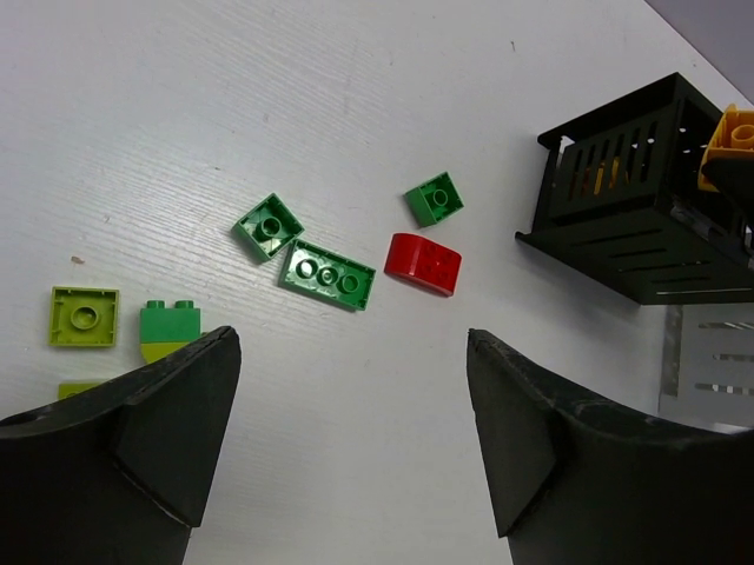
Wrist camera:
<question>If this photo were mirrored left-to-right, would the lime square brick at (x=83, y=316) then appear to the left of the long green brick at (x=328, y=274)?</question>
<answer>no</answer>
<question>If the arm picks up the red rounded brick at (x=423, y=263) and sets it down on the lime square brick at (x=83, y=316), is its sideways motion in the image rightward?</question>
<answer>no</answer>
